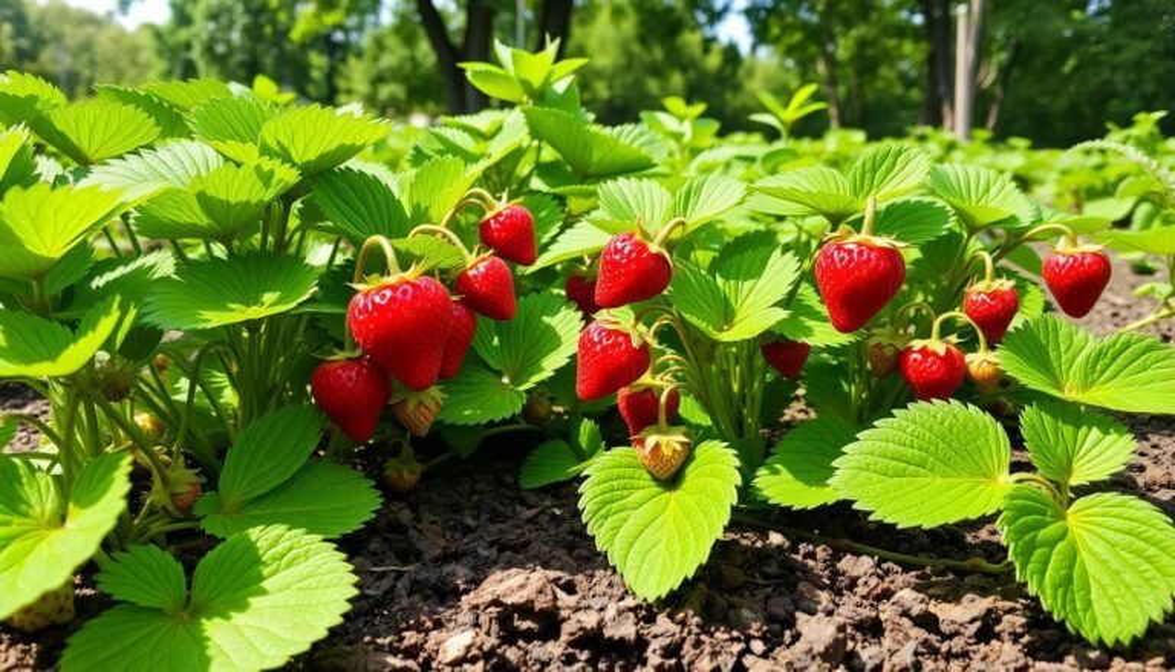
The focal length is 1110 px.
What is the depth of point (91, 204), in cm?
34.3
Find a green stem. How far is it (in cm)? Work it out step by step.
Location: (875, 550)
Edges: (732, 516), (1010, 571)
Size in the image = √((1010 − 732)² + (571 − 516)²) = 283 px
Physical size ≈ 11.0 cm
Depth = focal length × physical size ÷ size in the image = 1110 × 11.0 ÷ 283 = 43.1 cm
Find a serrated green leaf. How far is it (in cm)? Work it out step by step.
Location: (927, 466)
Edges: (831, 479), (1010, 453)
Size in the image = √((1010 − 831)² + (479 − 453)²) = 181 px
Physical size ≈ 6.6 cm
Depth = focal length × physical size ÷ size in the image = 1110 × 6.6 ÷ 181 = 40.5 cm
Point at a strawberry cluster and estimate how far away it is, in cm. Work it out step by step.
Location: (421, 332)
Edges: (338, 427), (525, 210)
Size in the image = √((525 − 338)² + (427 − 210)²) = 286 px
Physical size ≈ 10.8 cm
Depth = focal length × physical size ÷ size in the image = 1110 × 10.8 ÷ 286 = 41.9 cm
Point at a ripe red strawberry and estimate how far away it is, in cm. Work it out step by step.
Location: (403, 328)
Edges: (383, 282), (430, 386)
Size in the image = √((430 − 383)² + (386 − 282)²) = 114 px
Physical size ≈ 4.0 cm
Depth = focal length × physical size ÷ size in the image = 1110 × 4.0 ÷ 114 = 38.9 cm
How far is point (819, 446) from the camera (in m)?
0.454
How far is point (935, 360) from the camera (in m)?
0.441
